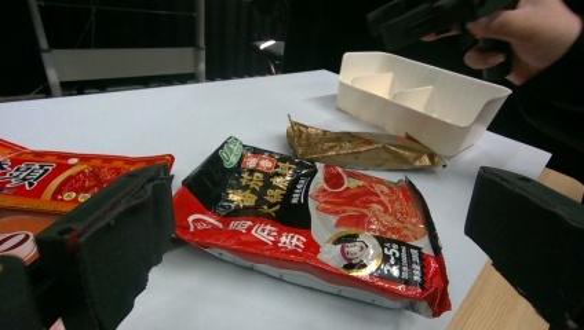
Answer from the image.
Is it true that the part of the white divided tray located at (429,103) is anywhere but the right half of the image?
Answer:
No.
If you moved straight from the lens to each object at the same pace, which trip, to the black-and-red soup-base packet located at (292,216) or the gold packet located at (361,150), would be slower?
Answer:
The gold packet.
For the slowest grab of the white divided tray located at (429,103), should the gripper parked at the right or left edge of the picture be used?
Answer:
Left.
